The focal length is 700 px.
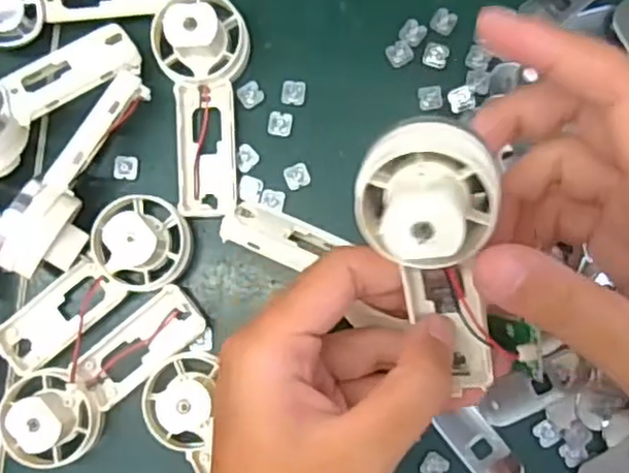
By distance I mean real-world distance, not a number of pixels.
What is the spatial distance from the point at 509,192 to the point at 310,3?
134mm

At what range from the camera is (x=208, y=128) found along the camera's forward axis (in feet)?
0.997

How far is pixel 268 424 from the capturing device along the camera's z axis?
8.03 inches

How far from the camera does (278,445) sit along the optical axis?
0.665ft

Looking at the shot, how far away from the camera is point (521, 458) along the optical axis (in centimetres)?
28.7

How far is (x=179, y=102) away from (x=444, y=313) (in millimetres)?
149

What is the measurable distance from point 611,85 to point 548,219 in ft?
0.254

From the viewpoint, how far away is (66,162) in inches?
11.09

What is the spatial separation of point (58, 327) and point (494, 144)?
0.196 metres

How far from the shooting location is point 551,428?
11.30 inches

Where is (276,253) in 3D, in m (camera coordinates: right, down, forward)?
(-0.015, 0.007, 0.281)

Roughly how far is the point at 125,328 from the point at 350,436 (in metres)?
0.134

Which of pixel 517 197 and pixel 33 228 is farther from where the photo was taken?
pixel 33 228

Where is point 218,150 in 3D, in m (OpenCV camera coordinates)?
(-0.041, -0.037, 0.302)

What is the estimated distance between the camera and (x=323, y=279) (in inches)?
8.47

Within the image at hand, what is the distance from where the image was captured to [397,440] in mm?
206

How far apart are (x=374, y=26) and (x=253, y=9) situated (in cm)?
5.4

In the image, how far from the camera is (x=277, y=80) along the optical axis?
309 mm

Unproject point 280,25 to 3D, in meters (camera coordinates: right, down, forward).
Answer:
(-0.015, -0.092, 0.312)
